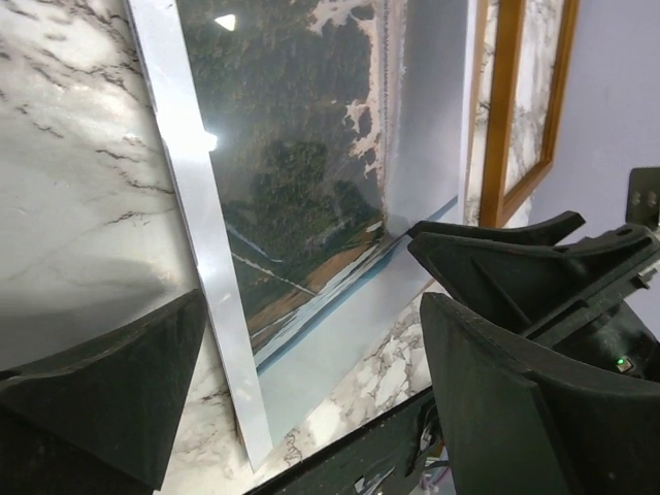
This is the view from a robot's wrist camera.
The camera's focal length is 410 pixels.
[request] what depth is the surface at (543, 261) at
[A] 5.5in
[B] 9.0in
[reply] B
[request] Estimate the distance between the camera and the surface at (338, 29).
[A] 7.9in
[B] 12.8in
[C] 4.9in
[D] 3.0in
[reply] A
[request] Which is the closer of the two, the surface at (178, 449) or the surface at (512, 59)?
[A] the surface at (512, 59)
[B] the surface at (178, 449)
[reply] B
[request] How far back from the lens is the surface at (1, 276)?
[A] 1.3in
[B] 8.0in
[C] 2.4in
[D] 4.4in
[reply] D
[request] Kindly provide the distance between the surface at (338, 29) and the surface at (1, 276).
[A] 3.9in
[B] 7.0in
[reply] B
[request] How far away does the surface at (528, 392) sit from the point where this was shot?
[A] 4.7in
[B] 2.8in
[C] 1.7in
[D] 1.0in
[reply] B
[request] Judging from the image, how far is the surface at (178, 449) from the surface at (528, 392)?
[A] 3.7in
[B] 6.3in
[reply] B
